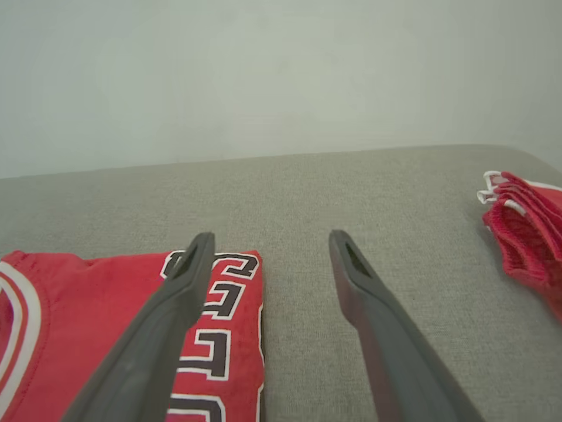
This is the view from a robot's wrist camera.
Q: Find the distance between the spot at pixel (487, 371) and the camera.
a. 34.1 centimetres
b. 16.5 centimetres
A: b
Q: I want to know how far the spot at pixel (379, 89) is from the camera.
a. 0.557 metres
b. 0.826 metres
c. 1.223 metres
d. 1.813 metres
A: a
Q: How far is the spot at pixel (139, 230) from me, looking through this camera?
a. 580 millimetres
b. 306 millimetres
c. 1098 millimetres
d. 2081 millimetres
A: b
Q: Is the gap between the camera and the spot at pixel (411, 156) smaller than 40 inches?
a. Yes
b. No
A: a
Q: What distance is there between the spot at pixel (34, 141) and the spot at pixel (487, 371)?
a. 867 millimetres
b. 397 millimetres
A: a
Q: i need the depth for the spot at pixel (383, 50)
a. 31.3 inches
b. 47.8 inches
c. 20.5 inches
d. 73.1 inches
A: c
